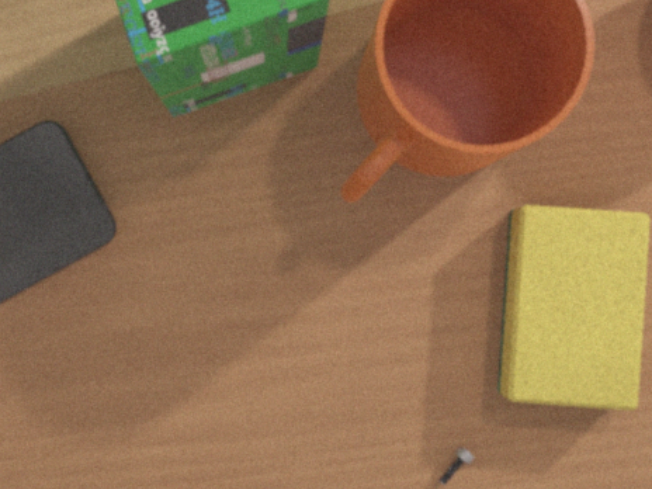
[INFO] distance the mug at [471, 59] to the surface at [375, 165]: 0.12 m
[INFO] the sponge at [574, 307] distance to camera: 0.48 m
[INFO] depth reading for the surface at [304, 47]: 0.45 m
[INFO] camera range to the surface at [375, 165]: 0.42 m
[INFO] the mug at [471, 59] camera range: 0.51 m
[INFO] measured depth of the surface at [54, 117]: 0.50 m
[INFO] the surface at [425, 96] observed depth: 0.51 m
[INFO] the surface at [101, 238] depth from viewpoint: 0.49 m
